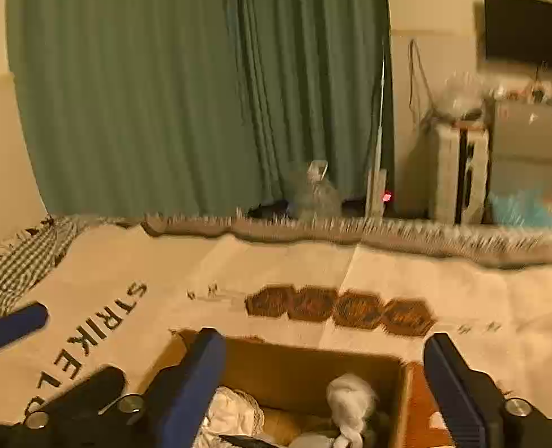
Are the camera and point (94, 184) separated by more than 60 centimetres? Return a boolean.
True
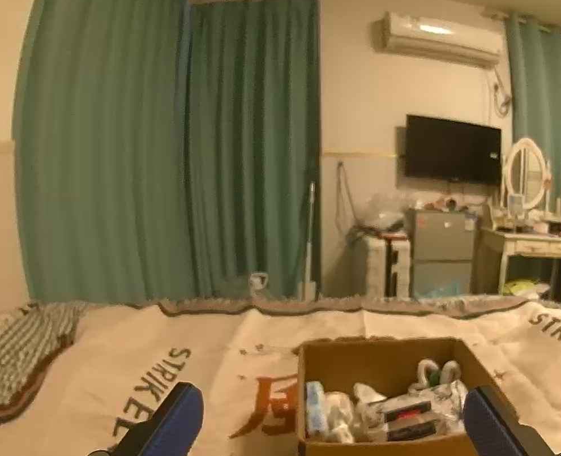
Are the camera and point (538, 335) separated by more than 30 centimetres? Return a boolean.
True
